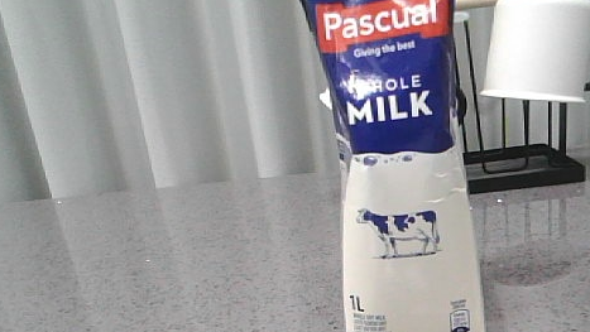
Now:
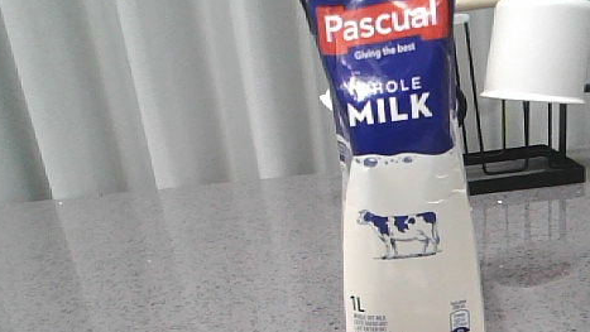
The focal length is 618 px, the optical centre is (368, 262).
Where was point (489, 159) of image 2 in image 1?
[489, 158]
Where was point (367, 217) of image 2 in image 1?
[366, 216]
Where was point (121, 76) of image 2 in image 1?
[120, 75]
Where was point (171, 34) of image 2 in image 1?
[169, 33]
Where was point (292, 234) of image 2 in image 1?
[291, 233]
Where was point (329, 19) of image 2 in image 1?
[328, 17]
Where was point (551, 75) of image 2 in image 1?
[551, 73]
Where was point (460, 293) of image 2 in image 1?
[460, 292]
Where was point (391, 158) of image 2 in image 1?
[390, 157]
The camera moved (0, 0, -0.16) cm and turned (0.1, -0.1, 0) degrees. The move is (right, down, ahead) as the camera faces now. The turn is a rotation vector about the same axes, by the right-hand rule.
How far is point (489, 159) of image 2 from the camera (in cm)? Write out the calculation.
Match in image 1: (489, 158)
Lens distortion: small
Without the rotation = (489, 158) rotated by (-0.1, 0.1, 0) degrees = (490, 159)
Parallax in x = 490 - 489 = 1 px, too small to triangulate
Depth by eye ≈ 72.1 cm
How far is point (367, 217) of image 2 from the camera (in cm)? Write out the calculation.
Match in image 1: (366, 216)
Lens distortion: small
Without the rotation = (366, 216) rotated by (-0.1, 0.1, 0) degrees = (367, 217)
Parallax in x = 367 - 367 = 0 px, too small to triangulate
Depth by eye ≈ 29.2 cm
